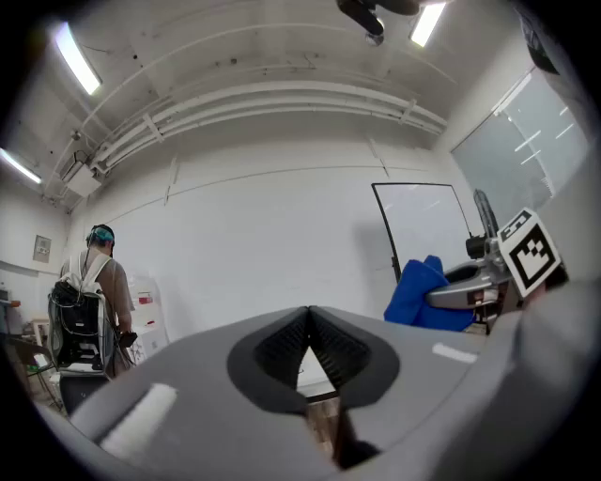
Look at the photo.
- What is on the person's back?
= A backpack is on the person's back.
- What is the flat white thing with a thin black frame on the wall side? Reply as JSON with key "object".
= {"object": "whiteboard"}
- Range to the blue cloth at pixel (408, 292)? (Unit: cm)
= 17.5
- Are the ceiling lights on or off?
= They are on.
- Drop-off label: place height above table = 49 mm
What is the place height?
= The place height is 49 mm above the table.
